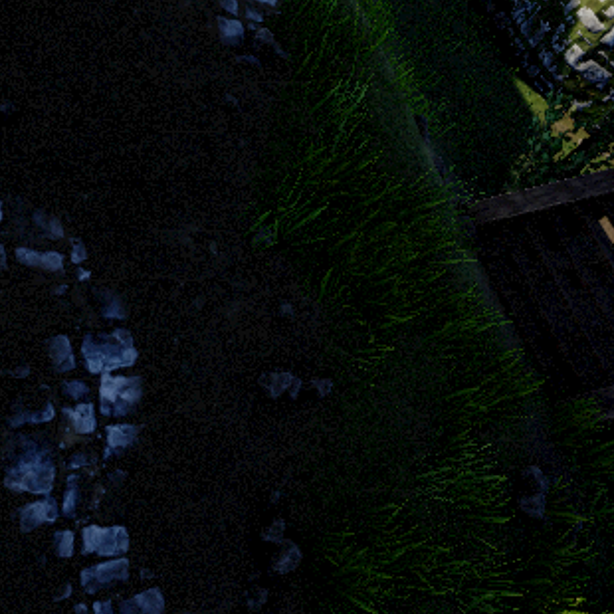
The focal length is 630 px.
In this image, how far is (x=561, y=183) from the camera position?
9796mm

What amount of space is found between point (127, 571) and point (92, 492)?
618 mm

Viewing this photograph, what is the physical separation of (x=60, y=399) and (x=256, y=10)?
4256mm

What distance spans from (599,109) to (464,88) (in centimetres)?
554

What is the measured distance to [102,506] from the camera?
4.16 meters

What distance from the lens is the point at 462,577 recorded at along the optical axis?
5483mm

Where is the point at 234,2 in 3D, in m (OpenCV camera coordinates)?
(-0.74, -2.81, 6.24)

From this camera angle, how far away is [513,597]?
19.6 feet

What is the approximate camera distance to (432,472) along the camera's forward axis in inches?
221

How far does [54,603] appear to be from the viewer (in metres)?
3.83

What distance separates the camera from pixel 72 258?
4.50 m

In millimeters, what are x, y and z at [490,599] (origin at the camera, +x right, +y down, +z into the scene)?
(1523, 2531, 5471)

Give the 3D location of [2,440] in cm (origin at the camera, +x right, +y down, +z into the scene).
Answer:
(-203, 90, 389)

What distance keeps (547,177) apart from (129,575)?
10.4m

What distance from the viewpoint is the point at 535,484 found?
658 centimetres

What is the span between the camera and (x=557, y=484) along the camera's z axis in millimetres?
6506
